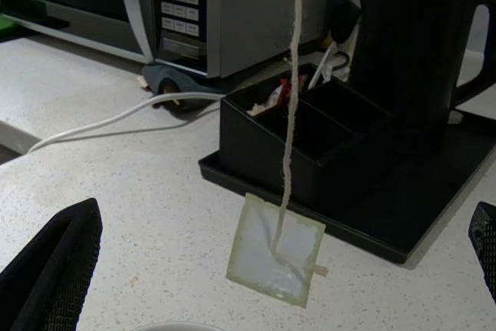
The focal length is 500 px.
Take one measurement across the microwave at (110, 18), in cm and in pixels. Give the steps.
Real size ≈ 49.2 cm
Opposite edges: (10, 18), (292, 18)
Size in the image = 292 − 10 = 282 px
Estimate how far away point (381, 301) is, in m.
0.403
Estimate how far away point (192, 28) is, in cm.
66.4
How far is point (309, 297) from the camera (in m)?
0.404
